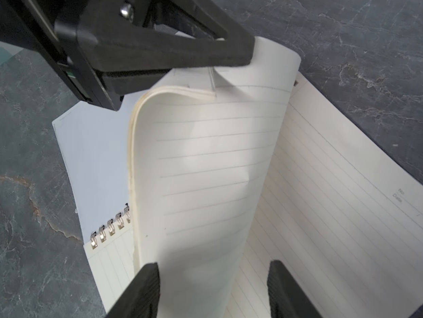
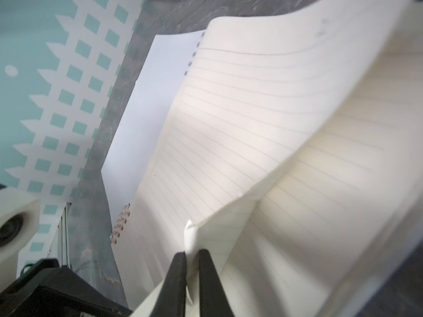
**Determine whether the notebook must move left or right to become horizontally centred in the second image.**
Left

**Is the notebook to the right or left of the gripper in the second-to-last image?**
Right

